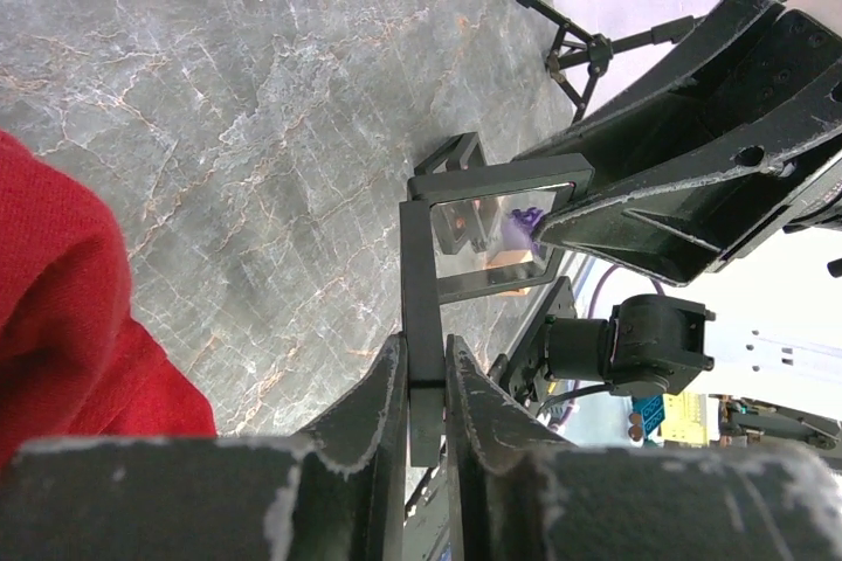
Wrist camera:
Question: What left-right shift would put the TCP in line with the garment at (42, 345), in inches?
Answer: 2.8 inches to the left

